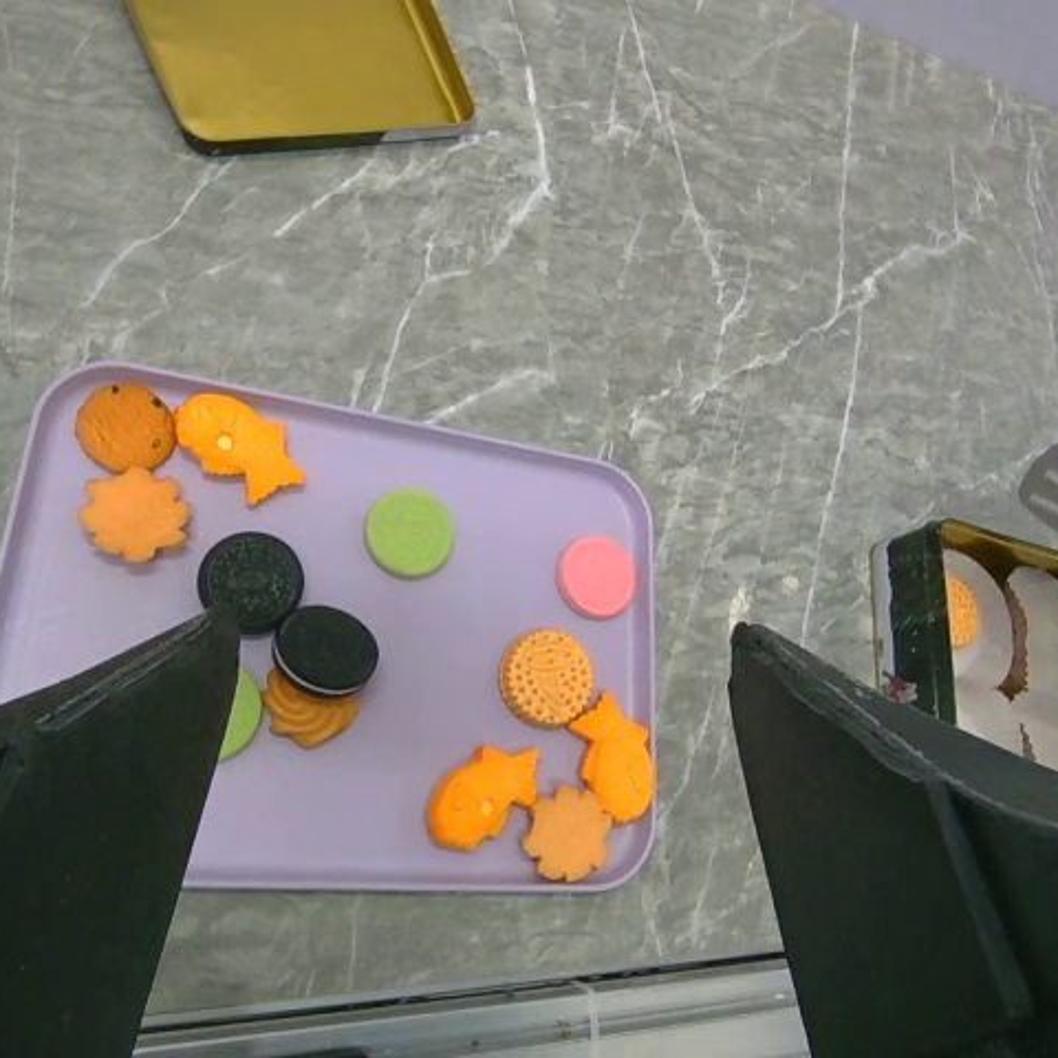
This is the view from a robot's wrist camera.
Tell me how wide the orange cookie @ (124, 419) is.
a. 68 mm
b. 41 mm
b.
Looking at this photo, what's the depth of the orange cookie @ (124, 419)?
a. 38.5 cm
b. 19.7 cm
a.
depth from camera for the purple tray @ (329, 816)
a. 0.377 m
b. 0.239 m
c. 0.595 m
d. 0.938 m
a.
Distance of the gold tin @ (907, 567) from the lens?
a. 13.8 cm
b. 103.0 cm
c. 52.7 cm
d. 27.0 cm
c.
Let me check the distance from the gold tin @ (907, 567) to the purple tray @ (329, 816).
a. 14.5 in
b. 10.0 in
a.
